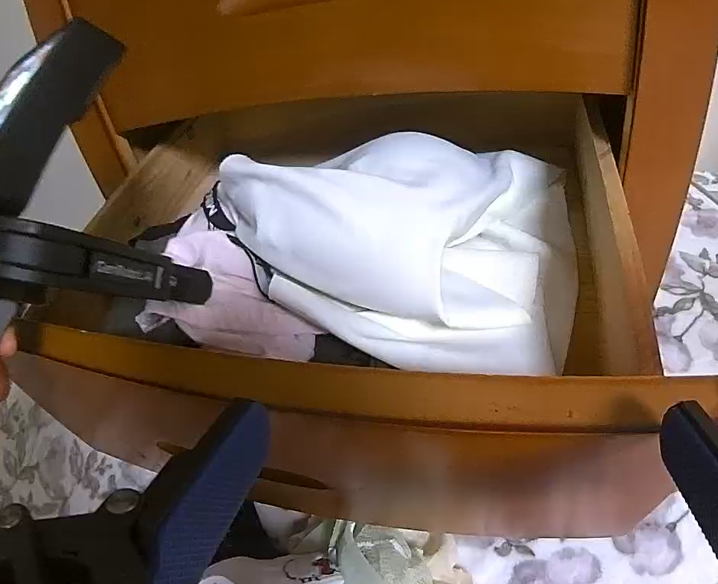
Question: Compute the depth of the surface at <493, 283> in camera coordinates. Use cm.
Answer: around 25.3 centimetres

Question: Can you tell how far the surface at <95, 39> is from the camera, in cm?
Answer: around 12.7 centimetres

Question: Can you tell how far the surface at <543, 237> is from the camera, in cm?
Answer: around 28.4 centimetres

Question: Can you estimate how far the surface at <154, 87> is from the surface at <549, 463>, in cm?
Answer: around 33.4 centimetres

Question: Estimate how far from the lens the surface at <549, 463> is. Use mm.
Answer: around 131 millimetres

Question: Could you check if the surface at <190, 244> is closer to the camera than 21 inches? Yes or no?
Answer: yes

